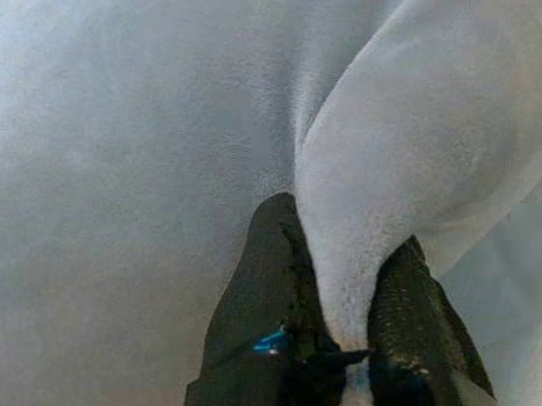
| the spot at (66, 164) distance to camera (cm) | 10.9 |
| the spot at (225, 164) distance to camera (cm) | 10.4 |
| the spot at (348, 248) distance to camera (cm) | 6.9 |
